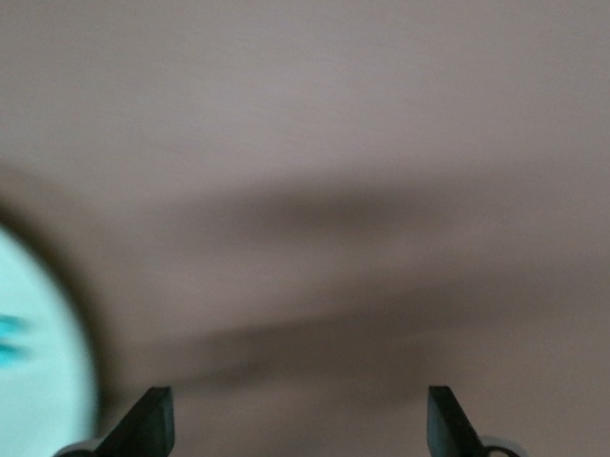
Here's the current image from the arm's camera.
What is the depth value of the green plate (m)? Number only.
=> 0.216
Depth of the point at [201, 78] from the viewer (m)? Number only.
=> 0.200
